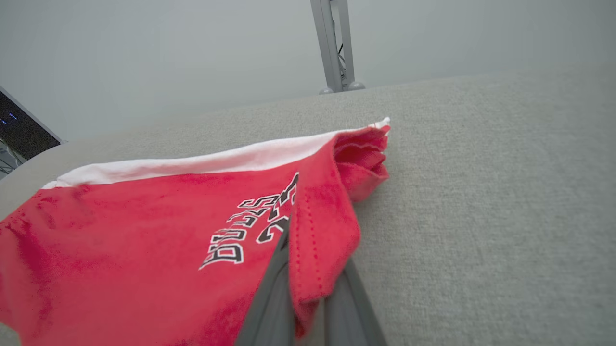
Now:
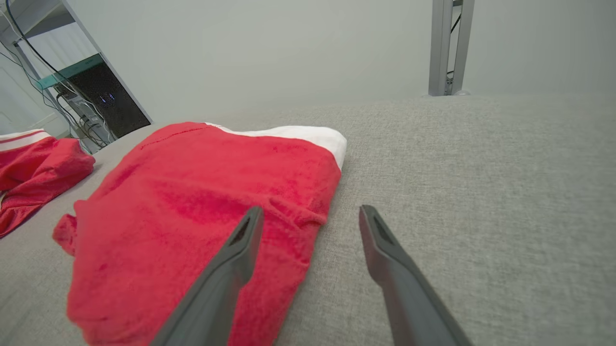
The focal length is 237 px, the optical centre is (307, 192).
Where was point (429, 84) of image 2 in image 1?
[326, 78]
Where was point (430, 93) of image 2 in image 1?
[329, 86]
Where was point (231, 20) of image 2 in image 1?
[121, 28]
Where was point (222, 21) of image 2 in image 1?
[112, 29]
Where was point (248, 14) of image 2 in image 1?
[138, 21]
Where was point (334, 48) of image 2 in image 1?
[232, 50]
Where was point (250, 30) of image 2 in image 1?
[145, 37]
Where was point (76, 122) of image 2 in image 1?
out of view
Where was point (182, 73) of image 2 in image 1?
[81, 86]
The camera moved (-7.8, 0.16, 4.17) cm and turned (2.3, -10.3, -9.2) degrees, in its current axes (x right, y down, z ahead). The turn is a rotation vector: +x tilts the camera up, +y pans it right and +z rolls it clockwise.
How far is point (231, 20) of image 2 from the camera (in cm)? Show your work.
Same point in image 1: (121, 28)
Lens distortion: too large to triangulate
Depth by eye ≈ 55.2 cm
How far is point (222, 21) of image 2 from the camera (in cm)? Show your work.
Same point in image 1: (112, 29)
Lens distortion: too large to triangulate
Depth by eye ≈ 56.2 cm
